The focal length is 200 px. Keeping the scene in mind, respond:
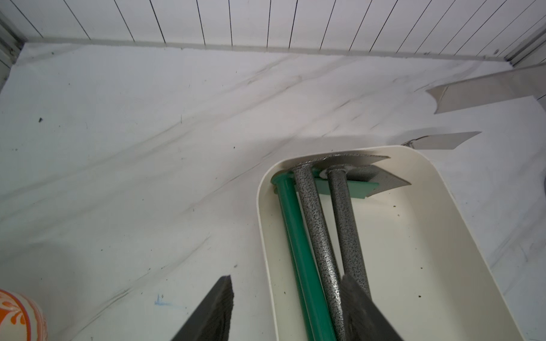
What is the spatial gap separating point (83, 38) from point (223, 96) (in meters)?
0.271

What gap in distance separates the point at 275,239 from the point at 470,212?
347 millimetres

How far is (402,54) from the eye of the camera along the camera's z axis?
49.1cm

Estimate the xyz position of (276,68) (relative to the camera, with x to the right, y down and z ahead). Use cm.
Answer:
(0.7, -19.4, 40.9)

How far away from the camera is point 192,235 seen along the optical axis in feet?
0.888

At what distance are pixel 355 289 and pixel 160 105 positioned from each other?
1.208ft

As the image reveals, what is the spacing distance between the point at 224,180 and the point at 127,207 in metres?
0.129

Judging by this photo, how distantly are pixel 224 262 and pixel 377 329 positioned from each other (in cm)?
23.0

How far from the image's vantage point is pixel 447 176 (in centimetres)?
36.6

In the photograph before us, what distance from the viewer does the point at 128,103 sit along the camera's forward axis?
1.088ft

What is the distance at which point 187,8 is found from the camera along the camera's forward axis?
14.65 inches

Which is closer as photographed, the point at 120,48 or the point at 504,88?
the point at 120,48

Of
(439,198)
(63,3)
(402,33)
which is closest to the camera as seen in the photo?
(439,198)

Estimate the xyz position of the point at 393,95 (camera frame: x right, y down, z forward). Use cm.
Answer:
(25.9, -15.1, 42.7)

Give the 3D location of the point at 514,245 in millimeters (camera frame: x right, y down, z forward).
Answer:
(409, 118, 332)

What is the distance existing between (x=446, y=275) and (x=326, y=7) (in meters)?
0.481

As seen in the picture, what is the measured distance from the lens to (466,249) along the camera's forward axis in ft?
0.821

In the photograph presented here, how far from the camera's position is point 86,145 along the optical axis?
296 mm

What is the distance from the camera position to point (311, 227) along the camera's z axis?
223 millimetres

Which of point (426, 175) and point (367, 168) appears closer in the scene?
point (367, 168)

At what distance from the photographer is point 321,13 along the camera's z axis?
0.411 metres

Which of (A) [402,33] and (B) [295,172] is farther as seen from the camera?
(A) [402,33]

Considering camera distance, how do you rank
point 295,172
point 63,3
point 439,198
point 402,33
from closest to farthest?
point 295,172
point 439,198
point 63,3
point 402,33
